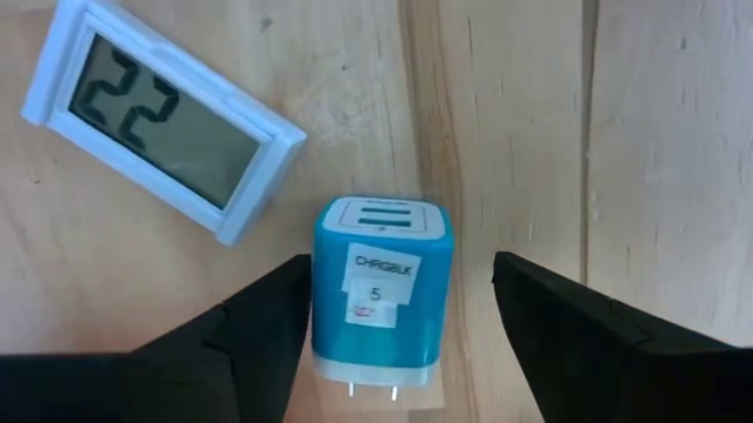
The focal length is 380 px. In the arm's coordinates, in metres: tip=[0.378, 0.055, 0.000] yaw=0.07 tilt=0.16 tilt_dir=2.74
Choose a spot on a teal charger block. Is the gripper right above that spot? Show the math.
Teal charger block: at (379, 294)
Going straight down, the gripper lands at: (412, 273)
Offset right in the image: about -0.007 m
Offset up in the image: about 0.004 m
Image right, in the arm's axes = (cos(yaw), sin(yaw)) = (cos(0.07), sin(0.07)) = (0.998, 0.070)
Image up, in the arm's axes = (-sin(yaw), cos(yaw)) = (-0.070, 0.998)
Move = offset right * image right + offset up * image up = -0.007 * (0.998, 0.070) + 0.004 * (-0.070, 0.998) = (-0.007, 0.004) m
New position = tip + move = (0.378, 0.055) + (-0.007, 0.004) = (0.371, 0.059) m
Distance to move = sqrt((-0.007)^2 + 0.004^2) = 0.008 m
Lined up (within 0.02 m)? 0.008 < 0.02, so yes
